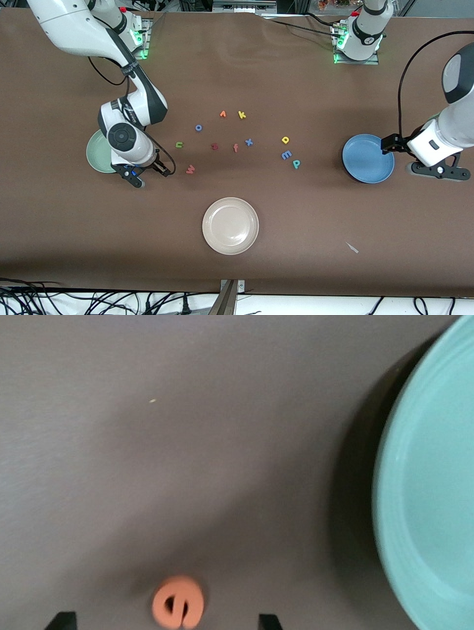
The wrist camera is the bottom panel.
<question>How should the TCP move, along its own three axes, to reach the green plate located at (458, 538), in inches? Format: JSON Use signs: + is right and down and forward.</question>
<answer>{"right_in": 5.8, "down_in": -1.2, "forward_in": 1.3}</answer>
